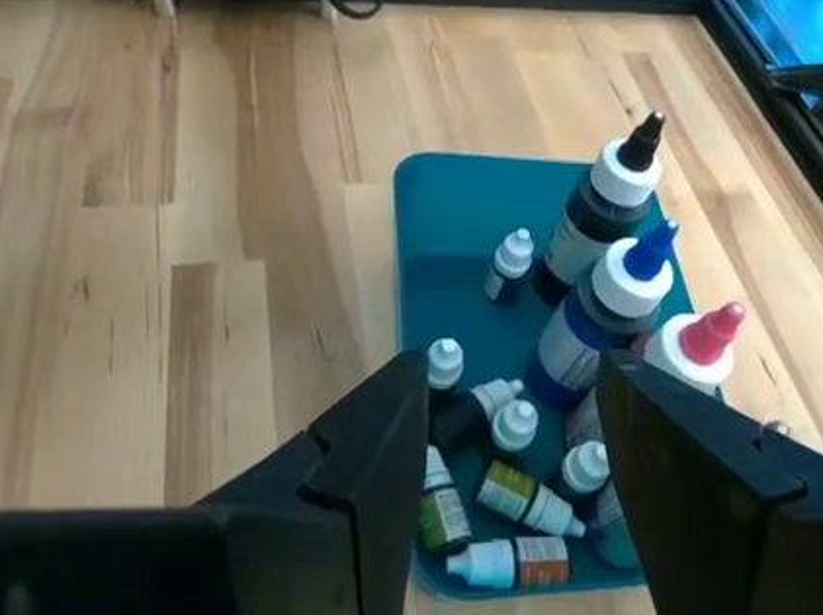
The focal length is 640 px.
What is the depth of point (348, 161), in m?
0.367
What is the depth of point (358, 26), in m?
0.439
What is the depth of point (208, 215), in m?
0.326
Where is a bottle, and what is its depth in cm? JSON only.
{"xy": [608, 204], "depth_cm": 27.6}
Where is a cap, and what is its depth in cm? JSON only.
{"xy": [708, 334], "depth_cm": 20.7}
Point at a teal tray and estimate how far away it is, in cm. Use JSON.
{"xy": [470, 198], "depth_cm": 31.2}
